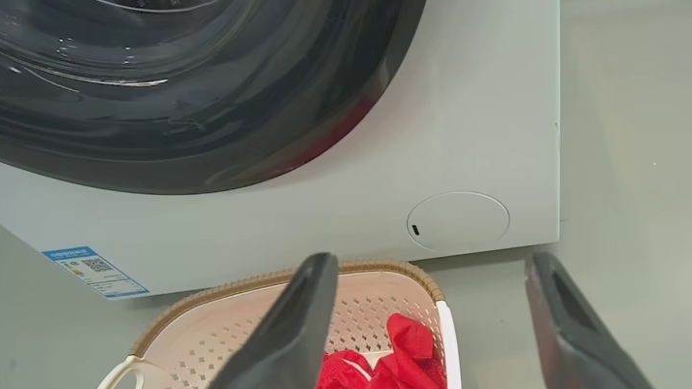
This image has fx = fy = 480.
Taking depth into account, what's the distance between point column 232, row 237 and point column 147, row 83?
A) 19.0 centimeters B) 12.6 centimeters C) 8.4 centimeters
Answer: A
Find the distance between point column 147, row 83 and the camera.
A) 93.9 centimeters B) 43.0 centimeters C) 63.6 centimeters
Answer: B
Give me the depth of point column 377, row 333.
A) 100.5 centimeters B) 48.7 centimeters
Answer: B
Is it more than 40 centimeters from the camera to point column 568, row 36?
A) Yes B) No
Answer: A
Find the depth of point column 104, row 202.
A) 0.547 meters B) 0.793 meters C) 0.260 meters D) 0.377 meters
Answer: A
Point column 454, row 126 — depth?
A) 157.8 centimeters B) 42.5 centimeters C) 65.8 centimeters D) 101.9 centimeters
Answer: B
